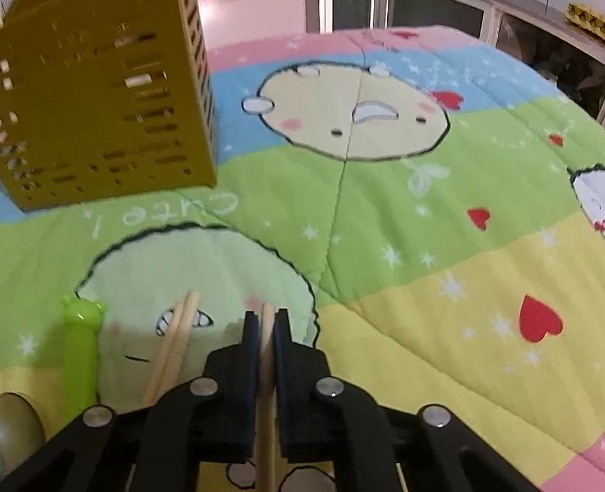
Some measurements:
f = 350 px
Query: Along the viewing direction, how far away is pixel (371, 116)?
Result: 23.3 centimeters.
Query: Which object has the greater depth, pixel (198, 226) or pixel (361, 434)?
Result: Pixel (198, 226).
Query: How far from the camera would you say pixel (181, 427) is?
Result: 6.3 centimeters.
